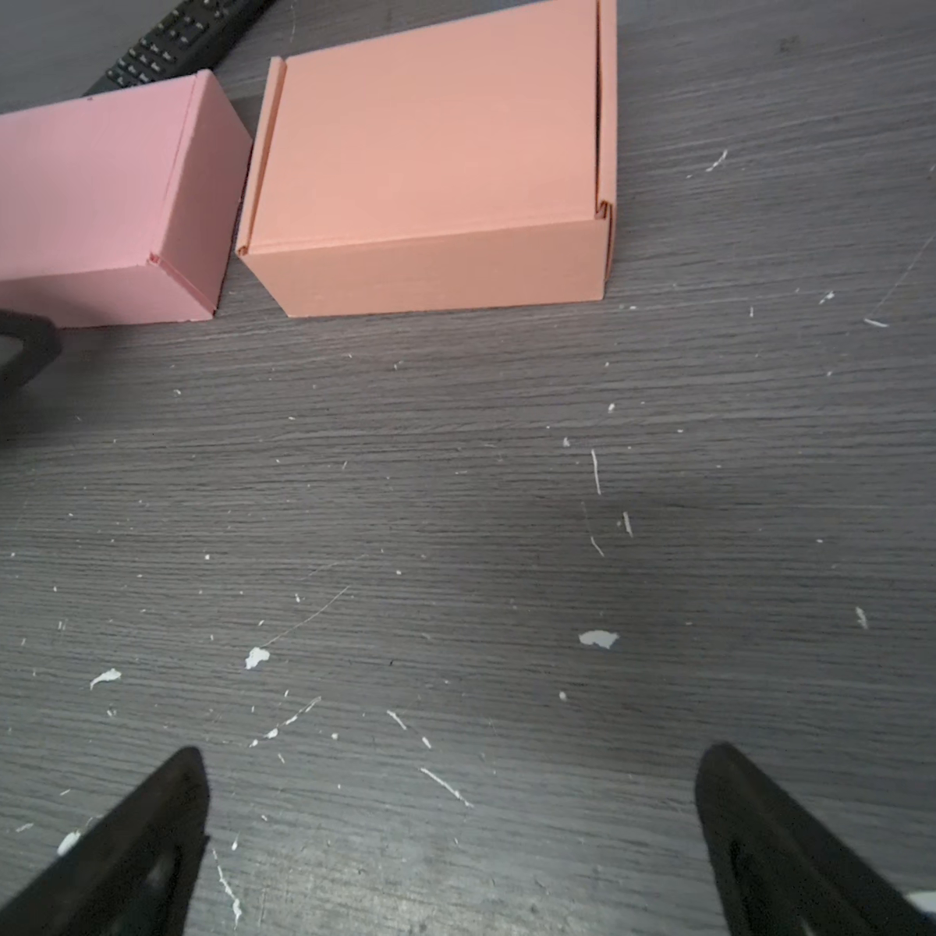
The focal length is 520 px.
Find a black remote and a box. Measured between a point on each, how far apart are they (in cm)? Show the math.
Black remote: at (155, 63), depth ≈ 30.6 cm
Box: at (430, 183), depth ≈ 20.3 cm
Difference in the image plane ≈ 20.4 cm
Depth difference = 30.6 - 20.3 = 10.3 cm
Total distance = √(difference in the image plane² + depth difference²) = √(20.4² + 10.3²) = 22.9 cm
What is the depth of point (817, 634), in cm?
16.8
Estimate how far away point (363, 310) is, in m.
0.241
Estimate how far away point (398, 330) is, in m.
0.239
